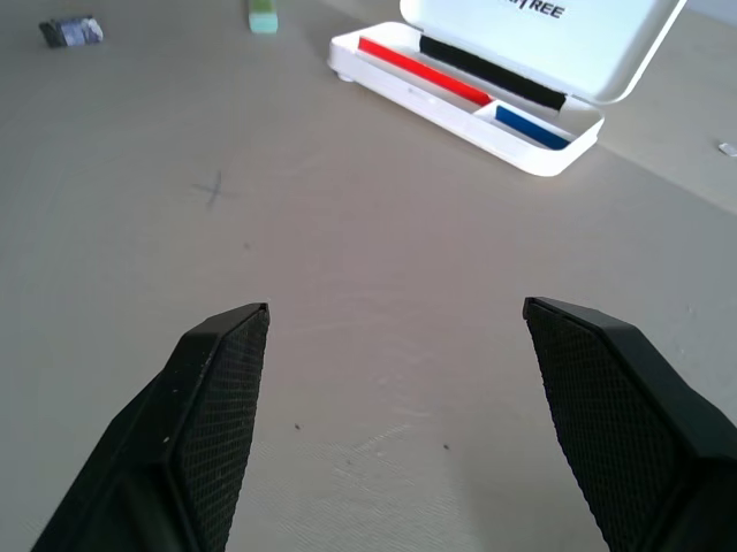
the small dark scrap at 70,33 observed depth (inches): 14.0
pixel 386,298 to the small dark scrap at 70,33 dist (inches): 13.7
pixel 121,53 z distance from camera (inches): 13.5
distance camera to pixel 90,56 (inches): 13.4
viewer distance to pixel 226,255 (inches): 8.7
